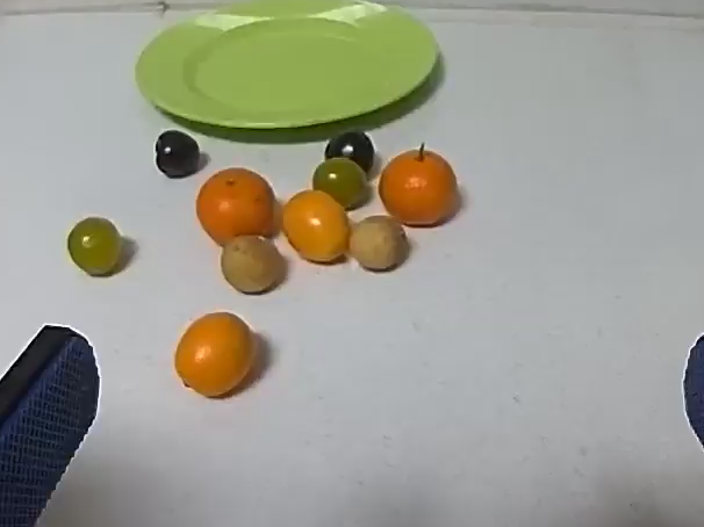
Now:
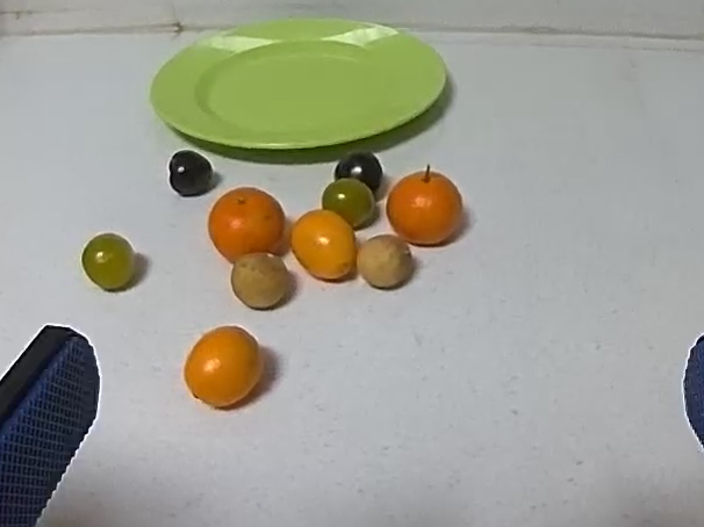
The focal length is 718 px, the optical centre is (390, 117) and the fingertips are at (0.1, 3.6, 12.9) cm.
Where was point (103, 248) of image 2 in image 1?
[90, 233]
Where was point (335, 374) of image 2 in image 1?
[330, 361]
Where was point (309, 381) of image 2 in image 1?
[305, 369]
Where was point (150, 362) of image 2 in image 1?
[141, 351]
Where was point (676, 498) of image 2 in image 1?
[682, 489]
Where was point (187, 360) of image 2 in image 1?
[178, 348]
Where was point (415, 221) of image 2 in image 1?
[409, 201]
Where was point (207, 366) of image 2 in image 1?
[198, 353]
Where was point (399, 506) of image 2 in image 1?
[402, 500]
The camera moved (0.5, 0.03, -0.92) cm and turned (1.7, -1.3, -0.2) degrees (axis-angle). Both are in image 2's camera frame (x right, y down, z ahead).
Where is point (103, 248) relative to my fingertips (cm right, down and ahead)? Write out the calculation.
In image 1: (90, 233)
Lens distortion: too large to triangulate
Estimated depth ≈ 33.0 cm
Right of the camera ≈ -14.1 cm
Down from the camera ≈ 6.5 cm
From the fingertips = (right, down, depth) − fingertips = (-14.1, 6.5, 33.0) − (0.1, 3.6, 12.9) = (-14.2, 2.9, 20.1) cm
Is that point where the fingertips would close? no
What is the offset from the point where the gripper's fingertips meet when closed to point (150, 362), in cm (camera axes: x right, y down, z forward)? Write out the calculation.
In image 1: (141, 351)
Lens distortion: too large to triangulate
Estimated depth ≈ 29.2 cm
Right of the camera ≈ -10.6 cm
Down from the camera ≈ 10.8 cm
From the fingertips = (right, down, depth) − fingertips = (-10.6, 10.8, 29.2) − (0.1, 3.6, 12.9) = (-10.7, 7.2, 16.3) cm
Is that point where the fingertips would close? no
